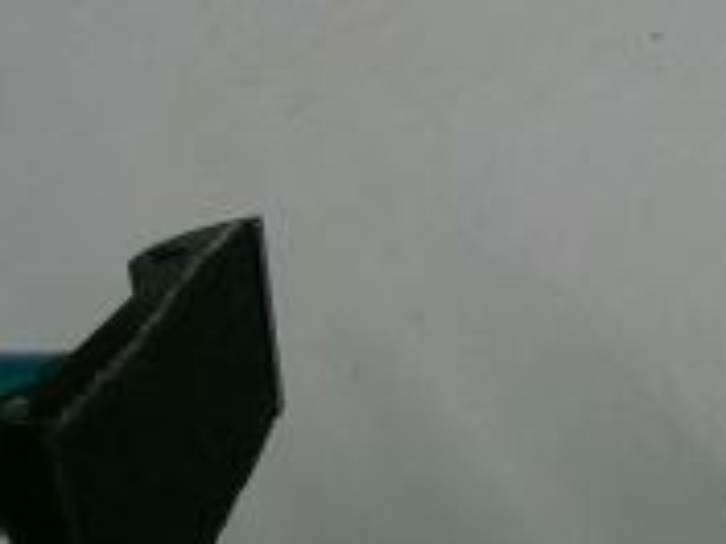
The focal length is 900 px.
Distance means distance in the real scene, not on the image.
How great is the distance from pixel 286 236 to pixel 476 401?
0.051 metres

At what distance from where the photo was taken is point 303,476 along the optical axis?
0.485ft

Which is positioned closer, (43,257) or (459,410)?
(459,410)

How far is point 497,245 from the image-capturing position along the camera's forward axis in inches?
6.60

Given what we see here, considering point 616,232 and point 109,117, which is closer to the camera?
point 616,232

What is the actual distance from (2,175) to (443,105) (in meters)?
0.090

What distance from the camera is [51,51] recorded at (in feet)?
0.714

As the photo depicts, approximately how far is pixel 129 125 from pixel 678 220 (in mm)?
115

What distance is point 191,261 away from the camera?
88 mm

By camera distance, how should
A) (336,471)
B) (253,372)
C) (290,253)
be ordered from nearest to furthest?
(253,372), (336,471), (290,253)

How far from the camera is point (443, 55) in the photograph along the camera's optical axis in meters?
0.200

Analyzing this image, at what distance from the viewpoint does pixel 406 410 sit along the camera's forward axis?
151mm

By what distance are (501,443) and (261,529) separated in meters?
0.039

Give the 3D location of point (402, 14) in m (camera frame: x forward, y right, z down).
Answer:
(0.210, 0.010, -0.061)

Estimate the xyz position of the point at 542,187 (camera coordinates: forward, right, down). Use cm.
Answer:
(17.4, 3.6, -1.7)

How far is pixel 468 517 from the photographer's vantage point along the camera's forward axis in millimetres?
139

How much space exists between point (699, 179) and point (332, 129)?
0.076 metres

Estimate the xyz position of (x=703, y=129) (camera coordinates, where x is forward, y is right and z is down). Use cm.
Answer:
(17.7, 7.1, -3.0)

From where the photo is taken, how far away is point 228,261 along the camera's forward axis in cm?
9.4

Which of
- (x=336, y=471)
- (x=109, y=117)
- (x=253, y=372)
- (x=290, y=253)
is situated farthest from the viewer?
(x=109, y=117)

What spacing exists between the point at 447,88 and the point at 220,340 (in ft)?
0.383

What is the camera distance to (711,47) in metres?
0.191

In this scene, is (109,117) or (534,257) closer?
(534,257)
